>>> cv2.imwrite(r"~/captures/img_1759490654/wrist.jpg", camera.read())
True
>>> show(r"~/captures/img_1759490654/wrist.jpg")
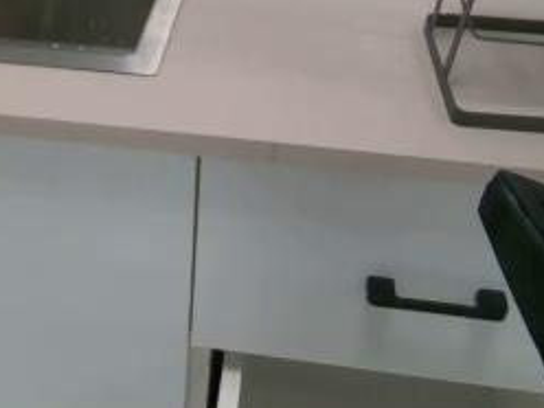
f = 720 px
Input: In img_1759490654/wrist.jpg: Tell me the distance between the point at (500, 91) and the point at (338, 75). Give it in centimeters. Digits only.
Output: 11.0
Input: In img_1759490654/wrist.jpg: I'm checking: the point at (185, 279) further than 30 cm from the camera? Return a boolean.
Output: true
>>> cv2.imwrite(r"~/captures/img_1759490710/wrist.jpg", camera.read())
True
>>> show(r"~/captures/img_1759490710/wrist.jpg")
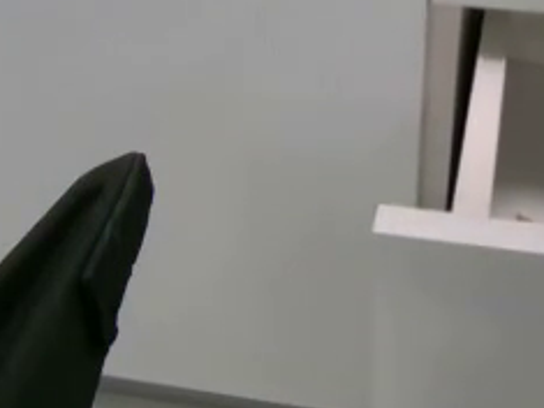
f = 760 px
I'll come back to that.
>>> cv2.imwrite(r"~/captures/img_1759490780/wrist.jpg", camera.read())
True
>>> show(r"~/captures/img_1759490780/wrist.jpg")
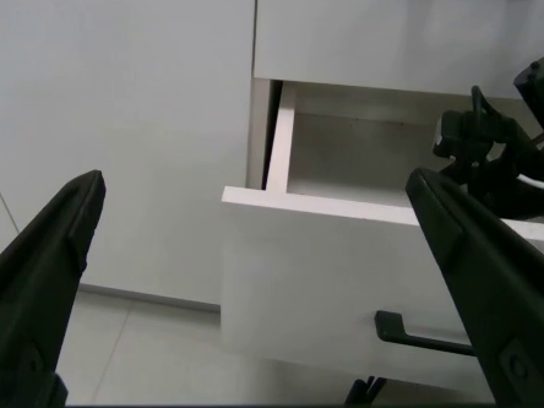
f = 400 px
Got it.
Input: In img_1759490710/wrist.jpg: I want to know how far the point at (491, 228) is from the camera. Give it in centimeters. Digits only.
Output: 29.0
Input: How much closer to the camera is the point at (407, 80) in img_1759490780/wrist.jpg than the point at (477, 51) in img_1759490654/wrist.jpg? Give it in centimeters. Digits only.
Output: 16.6
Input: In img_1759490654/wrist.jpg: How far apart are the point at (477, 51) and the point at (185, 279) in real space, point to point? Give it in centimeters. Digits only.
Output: 27.9
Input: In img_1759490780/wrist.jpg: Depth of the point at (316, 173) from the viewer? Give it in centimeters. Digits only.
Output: 56.4
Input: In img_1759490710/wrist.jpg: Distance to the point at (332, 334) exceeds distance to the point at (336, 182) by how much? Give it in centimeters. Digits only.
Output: 10.2
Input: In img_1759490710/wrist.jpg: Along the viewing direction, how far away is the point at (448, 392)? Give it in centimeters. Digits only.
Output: 35.0
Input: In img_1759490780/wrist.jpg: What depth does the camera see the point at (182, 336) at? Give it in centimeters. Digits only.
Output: 70.2
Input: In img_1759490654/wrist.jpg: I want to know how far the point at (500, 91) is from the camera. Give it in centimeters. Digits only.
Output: 52.8
